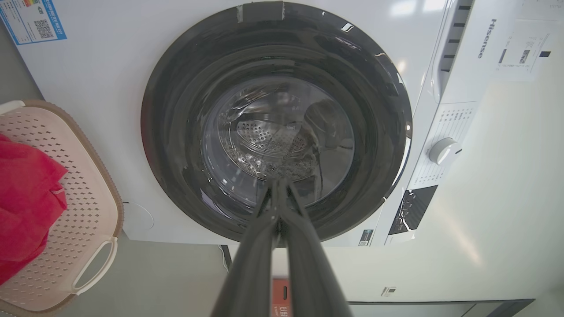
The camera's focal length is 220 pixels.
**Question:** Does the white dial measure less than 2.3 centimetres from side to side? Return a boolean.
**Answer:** false

